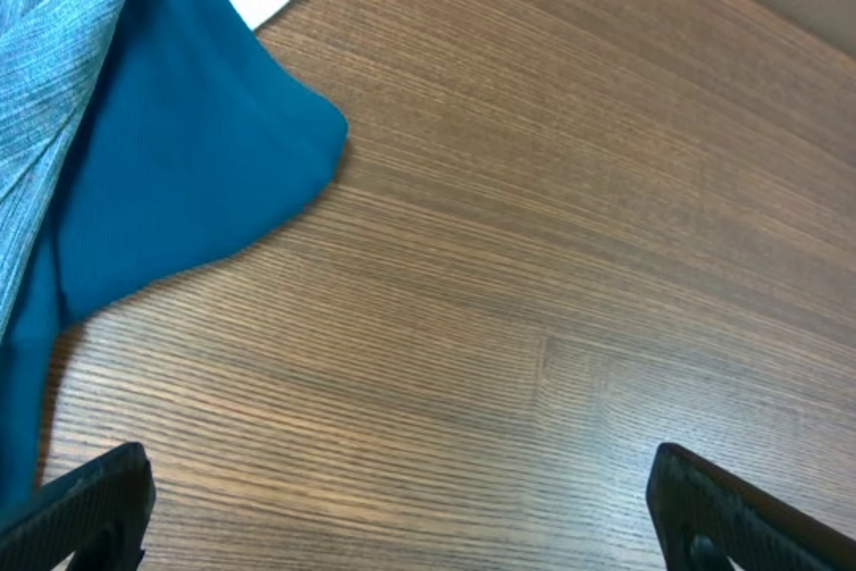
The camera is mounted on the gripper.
Prompt: Give the lateral move that would center the gripper on the dark blue garment near column 205, row 151. (Unit: centimeters)
Response: 7.8 to the left

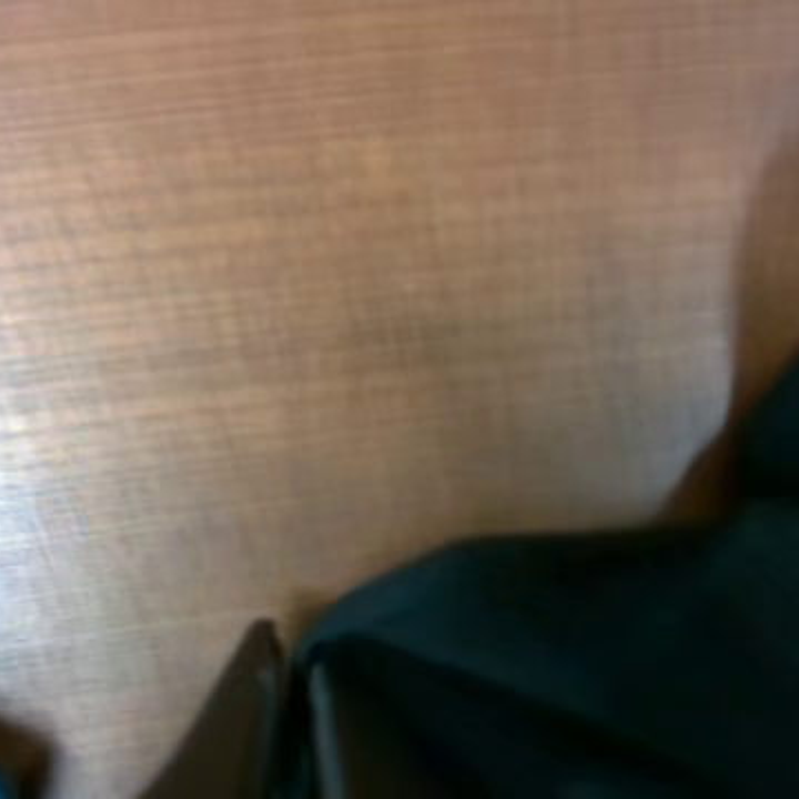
Prompt: Give the lateral move that would center the gripper on the fabric near column 757, row 655. (Unit: centimeters)
Response: 7.3 to the right

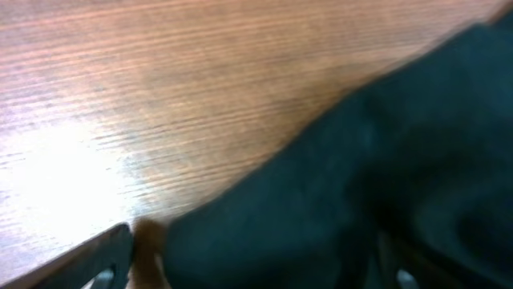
Prompt: Give the lateral move that would center the gripper on the fabric near column 396, row 167. (Unit: centimeters)
Response: 6.4 to the right

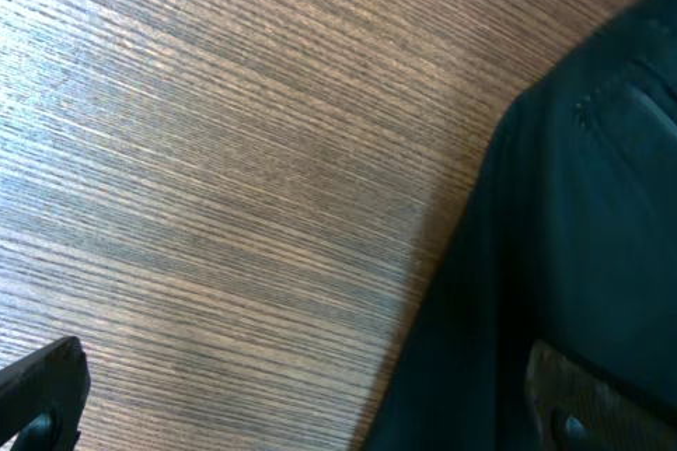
Prompt: Give the lateral move that would center the gripper on the fabric near column 597, row 264. (Unit: centimeters)
Response: 10.8 to the right

